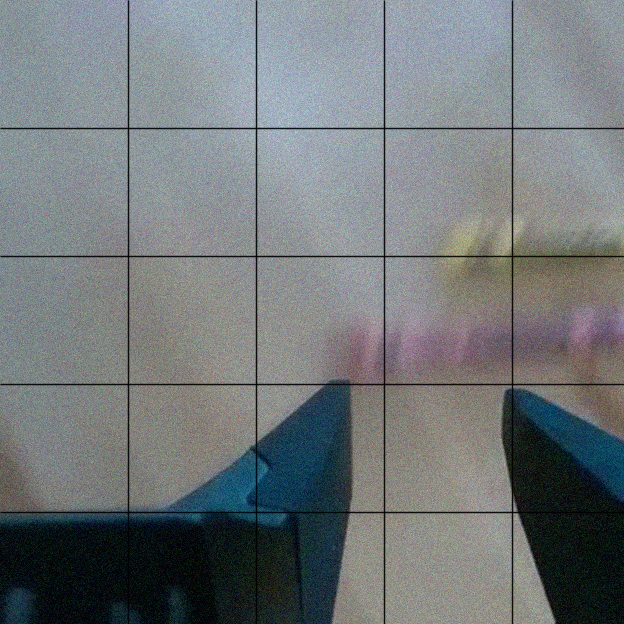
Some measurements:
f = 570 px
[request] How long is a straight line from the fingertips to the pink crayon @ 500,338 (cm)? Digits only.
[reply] 6.4
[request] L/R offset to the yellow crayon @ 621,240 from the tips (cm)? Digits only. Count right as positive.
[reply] 5.6
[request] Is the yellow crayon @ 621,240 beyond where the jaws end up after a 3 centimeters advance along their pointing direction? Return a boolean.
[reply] True
